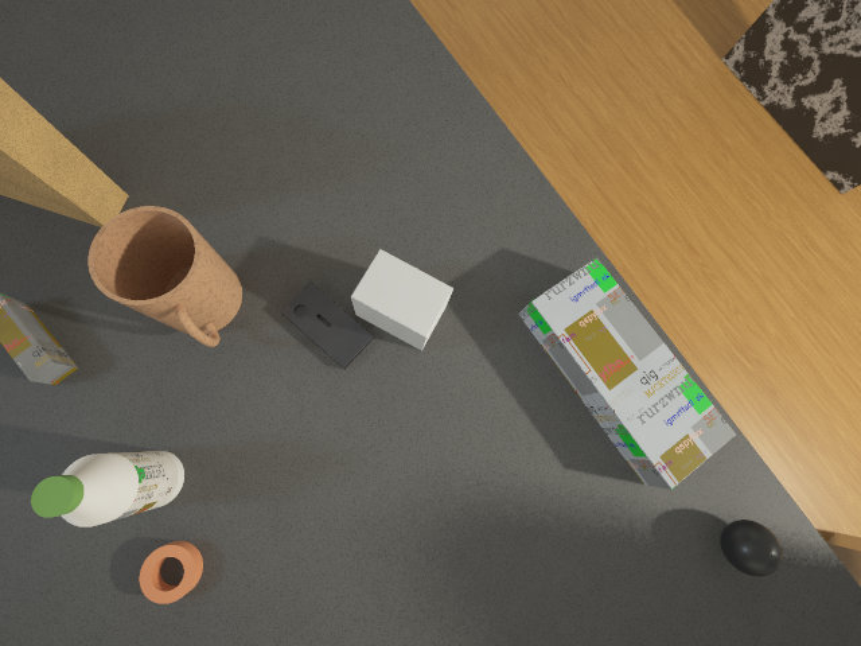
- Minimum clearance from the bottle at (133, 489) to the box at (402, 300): 25.4 centimetres
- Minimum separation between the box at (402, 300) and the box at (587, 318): 9.3 centimetres
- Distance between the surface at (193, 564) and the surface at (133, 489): 12.0 centimetres
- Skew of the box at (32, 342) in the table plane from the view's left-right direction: 47 degrees
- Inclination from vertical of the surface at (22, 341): 90 degrees
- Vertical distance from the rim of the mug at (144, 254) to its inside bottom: 13.1 centimetres
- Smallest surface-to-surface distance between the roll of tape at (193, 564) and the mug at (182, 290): 20.6 centimetres
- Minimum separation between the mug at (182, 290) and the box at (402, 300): 13.8 centimetres
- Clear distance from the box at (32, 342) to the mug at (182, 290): 10.6 centimetres
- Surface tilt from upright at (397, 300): 90 degrees
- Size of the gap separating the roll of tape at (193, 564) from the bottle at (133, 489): 3.9 centimetres
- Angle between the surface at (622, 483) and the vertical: 90 degrees
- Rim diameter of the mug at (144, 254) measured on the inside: 9.0 centimetres
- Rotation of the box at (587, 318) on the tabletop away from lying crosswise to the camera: 55 degrees
